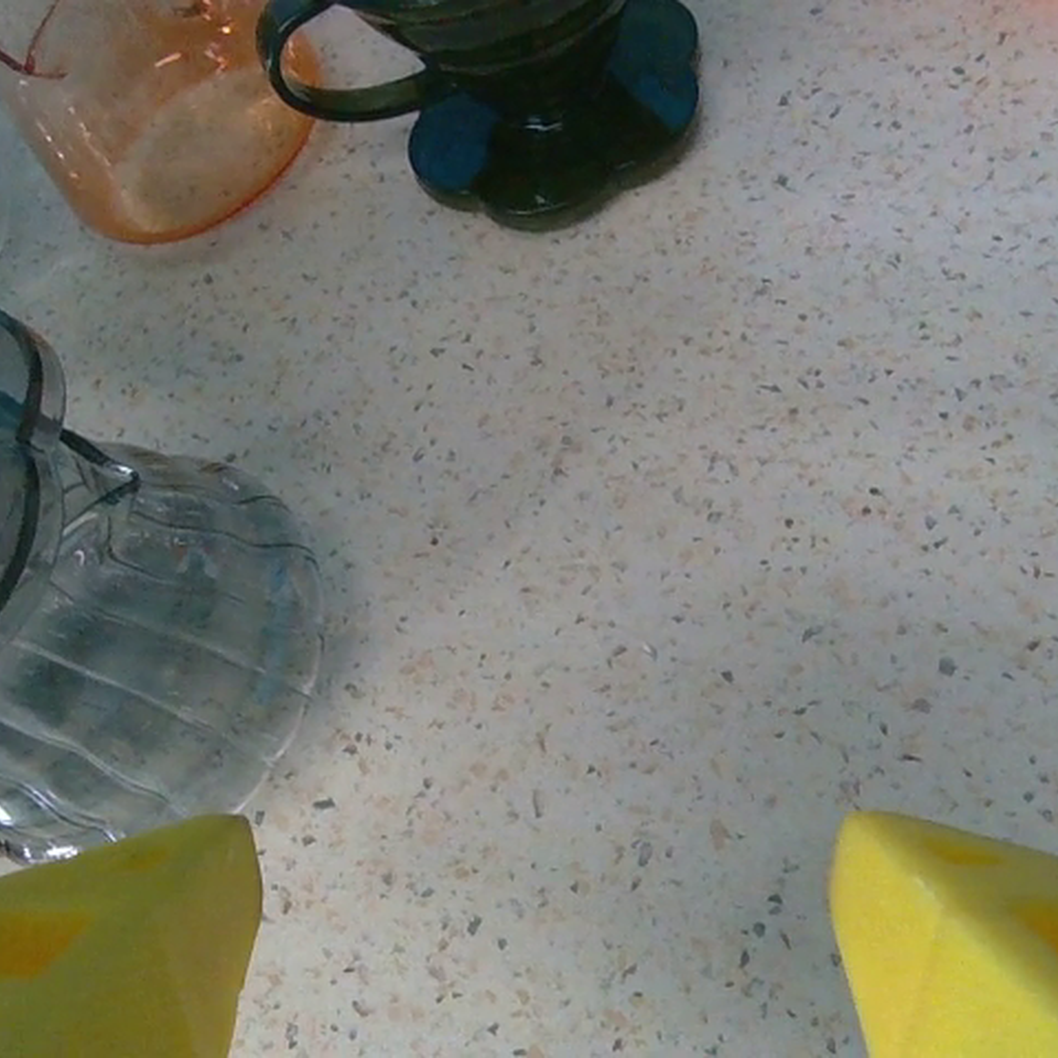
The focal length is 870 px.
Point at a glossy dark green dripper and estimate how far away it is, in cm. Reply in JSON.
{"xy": [527, 91], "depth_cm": 23.7}
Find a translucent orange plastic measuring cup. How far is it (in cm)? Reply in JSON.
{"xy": [155, 113], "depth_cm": 33.9}
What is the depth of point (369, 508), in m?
0.242
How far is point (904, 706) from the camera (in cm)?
18.6
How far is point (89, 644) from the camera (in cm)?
16.5
